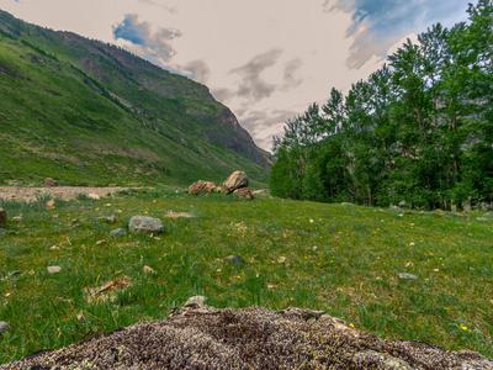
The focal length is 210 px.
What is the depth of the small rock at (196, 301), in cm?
315.5
